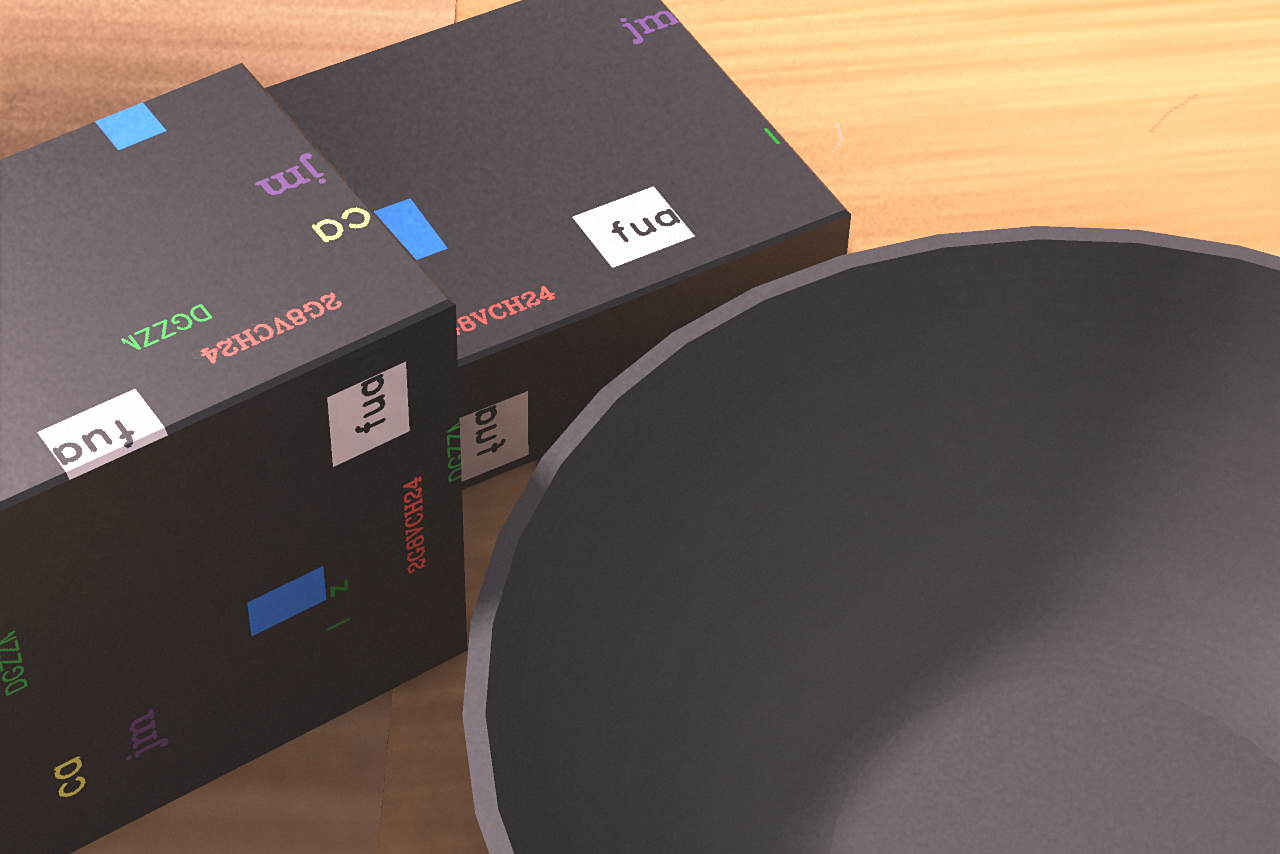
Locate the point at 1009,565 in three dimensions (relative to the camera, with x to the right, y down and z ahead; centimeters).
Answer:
(5.8, 2.2, 45.0)

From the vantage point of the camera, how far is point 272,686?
1.387ft

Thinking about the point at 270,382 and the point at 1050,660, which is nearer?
the point at 270,382

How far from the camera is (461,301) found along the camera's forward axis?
1.497ft

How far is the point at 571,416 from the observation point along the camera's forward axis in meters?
0.471

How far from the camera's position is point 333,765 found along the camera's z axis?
0.433 meters

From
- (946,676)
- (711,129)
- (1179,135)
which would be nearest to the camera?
(946,676)

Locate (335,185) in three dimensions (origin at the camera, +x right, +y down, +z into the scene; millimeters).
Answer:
(-43, -34, 405)

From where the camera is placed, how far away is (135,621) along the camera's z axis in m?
0.394

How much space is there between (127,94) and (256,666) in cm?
15.7

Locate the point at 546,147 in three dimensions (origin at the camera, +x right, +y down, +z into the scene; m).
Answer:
(-0.016, -0.047, 0.481)

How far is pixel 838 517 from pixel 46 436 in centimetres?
13.0

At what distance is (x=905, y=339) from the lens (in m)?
0.444

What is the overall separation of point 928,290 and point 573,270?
0.059 m

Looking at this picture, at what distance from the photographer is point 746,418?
1.426ft

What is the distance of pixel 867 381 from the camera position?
1.455 ft

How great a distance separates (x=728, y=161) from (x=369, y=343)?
11.3cm

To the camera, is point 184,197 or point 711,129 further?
point 711,129

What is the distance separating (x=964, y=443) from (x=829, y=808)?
0.063 metres

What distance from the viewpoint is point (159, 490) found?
0.379 m

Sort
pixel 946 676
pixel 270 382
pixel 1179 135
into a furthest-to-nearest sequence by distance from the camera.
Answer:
pixel 1179 135
pixel 946 676
pixel 270 382

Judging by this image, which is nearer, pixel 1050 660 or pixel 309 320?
pixel 309 320

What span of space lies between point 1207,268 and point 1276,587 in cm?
5.1
